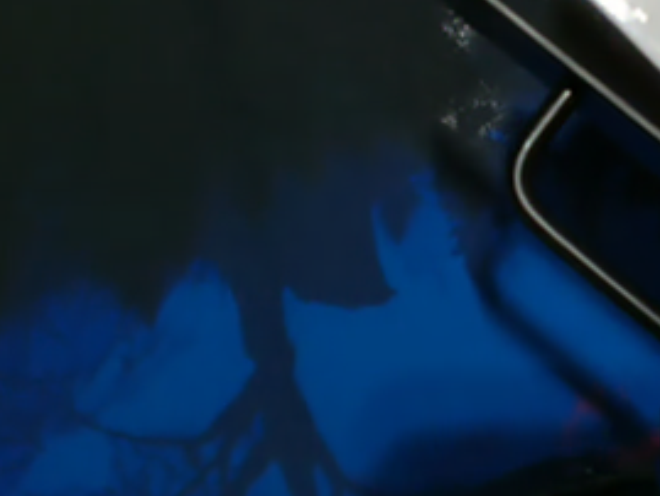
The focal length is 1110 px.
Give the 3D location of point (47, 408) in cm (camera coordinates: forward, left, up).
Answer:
(37.2, 8.6, -4.9)

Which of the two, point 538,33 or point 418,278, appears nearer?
point 538,33

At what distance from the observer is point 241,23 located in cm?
36.6

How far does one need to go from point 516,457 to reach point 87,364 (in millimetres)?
139

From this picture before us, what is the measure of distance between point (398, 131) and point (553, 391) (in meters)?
0.099

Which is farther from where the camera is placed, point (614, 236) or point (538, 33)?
point (614, 236)

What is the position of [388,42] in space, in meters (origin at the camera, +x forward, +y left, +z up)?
(0.362, -0.019, 0.067)

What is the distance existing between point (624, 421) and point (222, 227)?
14.4 cm

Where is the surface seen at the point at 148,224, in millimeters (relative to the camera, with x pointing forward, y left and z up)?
(369, 57, 8)

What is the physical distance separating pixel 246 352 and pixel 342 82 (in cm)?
9.2

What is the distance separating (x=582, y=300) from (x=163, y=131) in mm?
146

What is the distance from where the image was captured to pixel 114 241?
1.213 feet

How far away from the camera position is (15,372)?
37.3 cm

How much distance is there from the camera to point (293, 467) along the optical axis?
36.4cm

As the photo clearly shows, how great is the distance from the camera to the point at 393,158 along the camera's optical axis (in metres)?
0.362

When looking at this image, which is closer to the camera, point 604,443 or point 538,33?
point 538,33

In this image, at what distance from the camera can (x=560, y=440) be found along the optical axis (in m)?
0.357

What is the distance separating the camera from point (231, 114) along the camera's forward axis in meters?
0.366

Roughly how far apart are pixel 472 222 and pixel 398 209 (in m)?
0.024

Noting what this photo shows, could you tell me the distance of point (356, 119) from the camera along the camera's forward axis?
1.190 ft

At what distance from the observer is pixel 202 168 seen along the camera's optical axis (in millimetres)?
367
